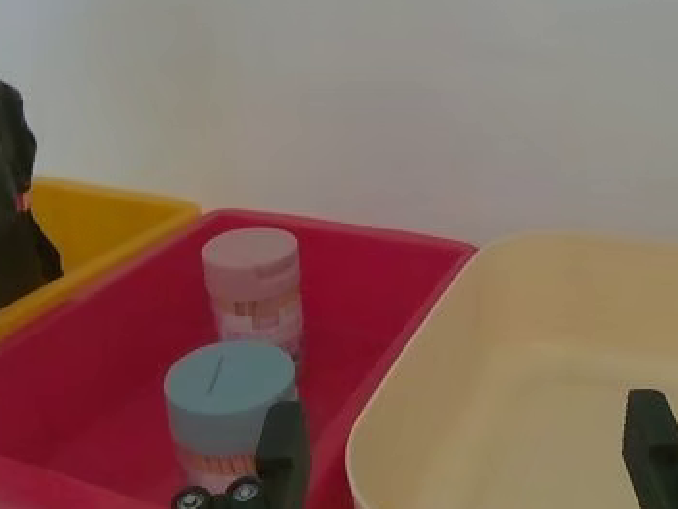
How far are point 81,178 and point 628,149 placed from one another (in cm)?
45.1

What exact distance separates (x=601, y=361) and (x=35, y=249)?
0.35m

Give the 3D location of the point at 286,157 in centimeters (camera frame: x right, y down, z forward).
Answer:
(-3.8, -7.3, 57.7)

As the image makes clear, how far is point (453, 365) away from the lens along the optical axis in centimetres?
37.7

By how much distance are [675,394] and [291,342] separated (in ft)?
0.70

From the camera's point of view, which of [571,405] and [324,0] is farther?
[324,0]

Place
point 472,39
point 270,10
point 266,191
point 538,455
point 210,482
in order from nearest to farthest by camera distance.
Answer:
1. point 210,482
2. point 538,455
3. point 472,39
4. point 270,10
5. point 266,191

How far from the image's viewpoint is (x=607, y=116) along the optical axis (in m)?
0.46

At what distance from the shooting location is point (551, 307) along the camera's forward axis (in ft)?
1.43

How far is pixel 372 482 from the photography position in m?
0.29

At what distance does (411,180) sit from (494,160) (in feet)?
0.21

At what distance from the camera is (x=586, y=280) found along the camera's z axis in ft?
1.39

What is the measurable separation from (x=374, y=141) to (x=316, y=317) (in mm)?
139

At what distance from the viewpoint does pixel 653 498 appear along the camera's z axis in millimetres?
149

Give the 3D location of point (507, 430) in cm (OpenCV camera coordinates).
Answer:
(8.8, 9.2, 38.9)

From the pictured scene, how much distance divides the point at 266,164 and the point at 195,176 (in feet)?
0.23

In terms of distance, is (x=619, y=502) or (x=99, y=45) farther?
(x=99, y=45)

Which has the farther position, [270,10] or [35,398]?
[270,10]

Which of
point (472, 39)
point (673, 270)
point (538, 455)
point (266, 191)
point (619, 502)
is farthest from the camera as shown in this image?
point (266, 191)

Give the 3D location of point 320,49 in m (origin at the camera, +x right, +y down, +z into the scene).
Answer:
(-0.012, -0.142, 0.529)

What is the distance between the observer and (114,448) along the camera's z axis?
396 millimetres

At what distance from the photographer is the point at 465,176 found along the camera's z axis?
521mm

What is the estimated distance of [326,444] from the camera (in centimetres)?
28.0
